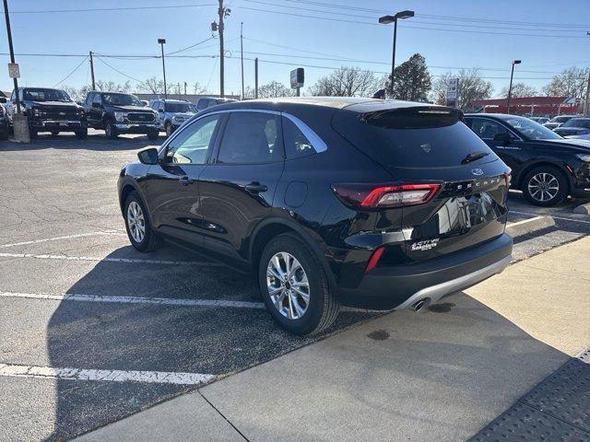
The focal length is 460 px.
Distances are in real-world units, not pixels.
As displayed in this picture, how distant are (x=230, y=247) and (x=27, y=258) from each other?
293 cm

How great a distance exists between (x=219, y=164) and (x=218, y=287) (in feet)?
4.06

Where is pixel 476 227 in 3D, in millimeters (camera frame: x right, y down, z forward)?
(1307, 50, 3312)

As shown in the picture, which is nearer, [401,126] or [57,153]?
[401,126]

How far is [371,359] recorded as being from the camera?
3217mm

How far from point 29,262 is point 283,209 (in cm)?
355

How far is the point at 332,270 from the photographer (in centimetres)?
308

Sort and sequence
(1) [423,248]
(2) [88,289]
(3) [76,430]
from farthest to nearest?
(2) [88,289]
(1) [423,248]
(3) [76,430]

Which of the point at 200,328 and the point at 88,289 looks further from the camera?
the point at 88,289

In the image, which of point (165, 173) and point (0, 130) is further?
point (0, 130)

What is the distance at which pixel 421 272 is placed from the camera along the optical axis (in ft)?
9.64

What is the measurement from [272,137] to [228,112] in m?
0.75

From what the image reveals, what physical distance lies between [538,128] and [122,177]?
8.04 meters

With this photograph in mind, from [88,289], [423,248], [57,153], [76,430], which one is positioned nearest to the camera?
[76,430]

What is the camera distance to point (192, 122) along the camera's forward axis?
465cm

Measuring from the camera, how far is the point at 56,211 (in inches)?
309

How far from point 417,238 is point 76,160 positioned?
1429cm

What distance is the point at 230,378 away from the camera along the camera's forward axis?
9.75 ft

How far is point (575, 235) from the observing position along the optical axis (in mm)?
6566

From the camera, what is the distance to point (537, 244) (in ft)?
19.9

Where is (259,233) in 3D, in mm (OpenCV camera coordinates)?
(-280, 98, 3627)

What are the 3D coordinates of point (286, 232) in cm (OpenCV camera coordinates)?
(-7, 9, 342)

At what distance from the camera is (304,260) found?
10.6ft
